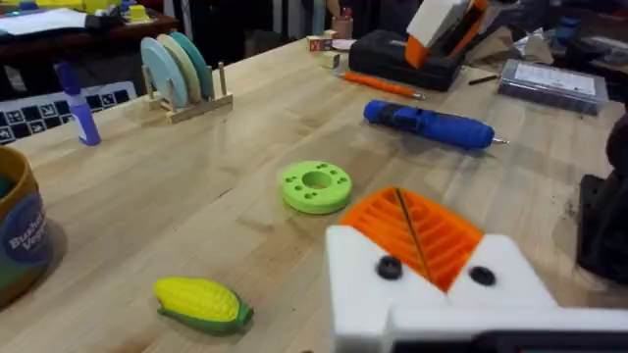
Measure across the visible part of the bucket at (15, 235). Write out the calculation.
Real span ≈ 11.7 cm
Opposite edges: (26, 159), (26, 290)
Span in the image = 290 − 159 = 131 px
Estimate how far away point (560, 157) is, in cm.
56.9
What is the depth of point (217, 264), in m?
0.36
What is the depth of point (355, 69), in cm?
81.9
